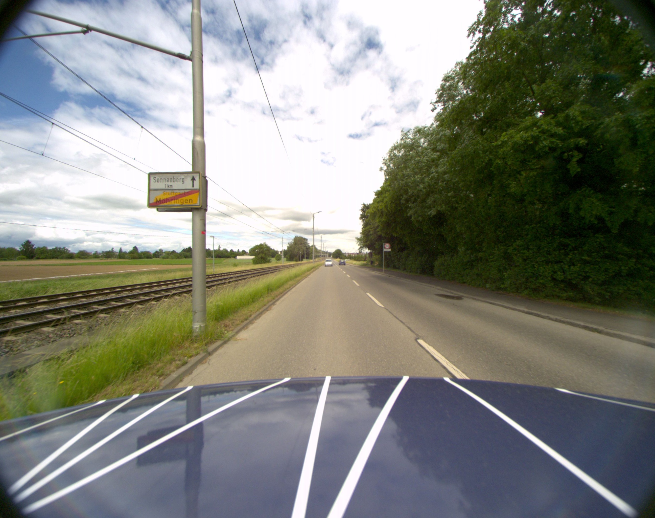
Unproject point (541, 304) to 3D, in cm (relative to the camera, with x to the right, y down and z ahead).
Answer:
(755, 153, 818)

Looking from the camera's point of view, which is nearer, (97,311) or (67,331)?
(67,331)

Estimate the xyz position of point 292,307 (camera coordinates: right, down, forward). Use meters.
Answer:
(-1.29, 1.63, 8.13)

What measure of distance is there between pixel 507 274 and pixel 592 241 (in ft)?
11.0

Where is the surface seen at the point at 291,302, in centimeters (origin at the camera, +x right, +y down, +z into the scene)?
(-145, 162, 910)

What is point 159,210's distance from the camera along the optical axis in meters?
4.09

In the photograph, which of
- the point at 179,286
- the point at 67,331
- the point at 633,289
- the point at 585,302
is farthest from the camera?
the point at 179,286

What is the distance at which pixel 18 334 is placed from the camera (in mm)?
5117

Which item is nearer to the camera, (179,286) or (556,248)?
(556,248)

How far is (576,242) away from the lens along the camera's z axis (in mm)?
7983

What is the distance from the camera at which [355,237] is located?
50959 mm

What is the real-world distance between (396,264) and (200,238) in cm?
3317

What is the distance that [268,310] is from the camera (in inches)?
301

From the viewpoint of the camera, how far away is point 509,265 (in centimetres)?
1047

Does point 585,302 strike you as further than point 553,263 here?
Yes

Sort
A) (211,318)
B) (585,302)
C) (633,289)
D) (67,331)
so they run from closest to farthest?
(211,318), (67,331), (633,289), (585,302)

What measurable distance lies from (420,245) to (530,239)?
54.2 ft

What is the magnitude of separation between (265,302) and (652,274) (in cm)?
1337

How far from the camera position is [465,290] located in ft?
37.6

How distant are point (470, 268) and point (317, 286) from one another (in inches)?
344

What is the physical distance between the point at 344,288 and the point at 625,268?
1026 centimetres

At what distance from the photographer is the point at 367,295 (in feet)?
34.5

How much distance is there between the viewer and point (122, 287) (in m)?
15.9
